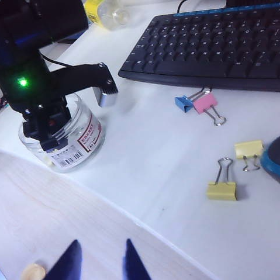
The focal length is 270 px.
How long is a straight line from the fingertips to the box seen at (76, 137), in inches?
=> Approximately 10.0 in.
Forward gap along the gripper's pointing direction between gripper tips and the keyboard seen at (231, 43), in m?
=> Approximately 0.307 m.
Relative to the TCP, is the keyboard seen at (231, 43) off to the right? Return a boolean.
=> True
